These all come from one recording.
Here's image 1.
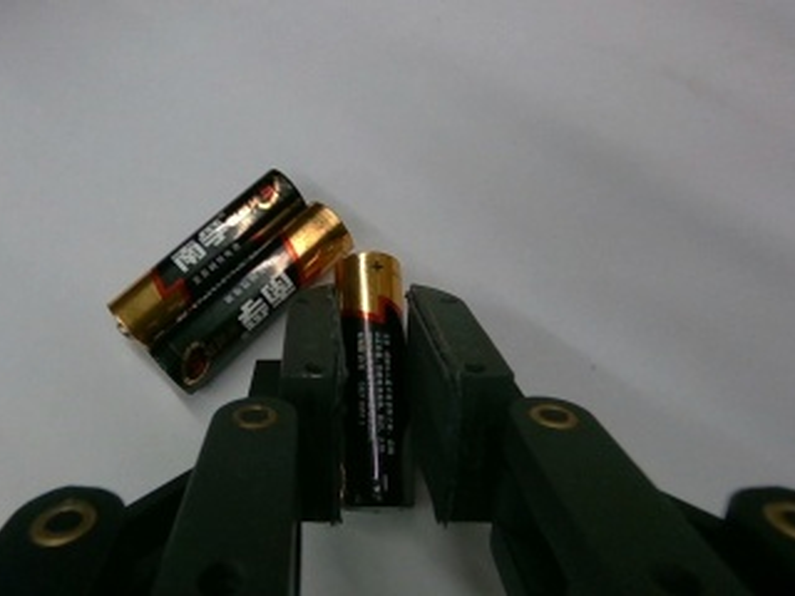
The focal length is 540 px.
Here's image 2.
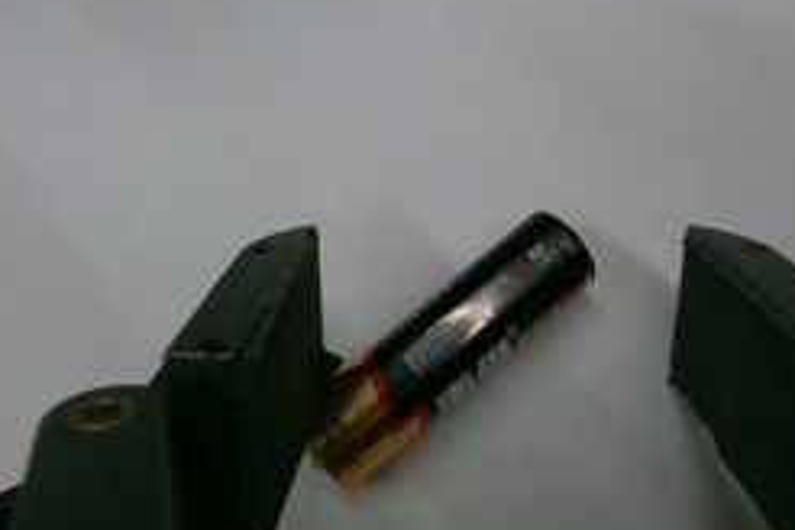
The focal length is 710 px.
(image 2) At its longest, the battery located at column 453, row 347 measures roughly 50 millimeters.
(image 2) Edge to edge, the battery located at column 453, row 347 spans 13 millimeters.
